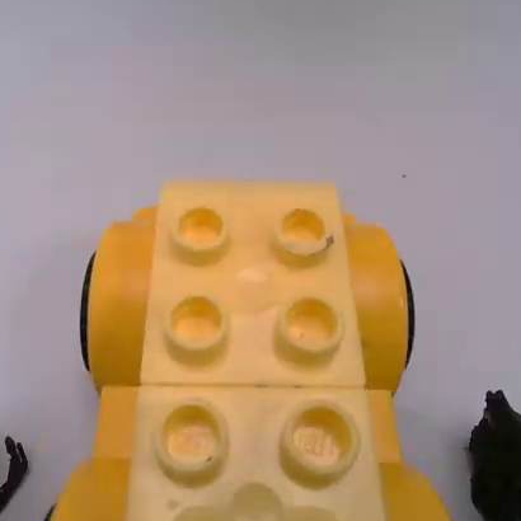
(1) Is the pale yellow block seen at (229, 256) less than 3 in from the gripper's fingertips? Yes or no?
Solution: Yes
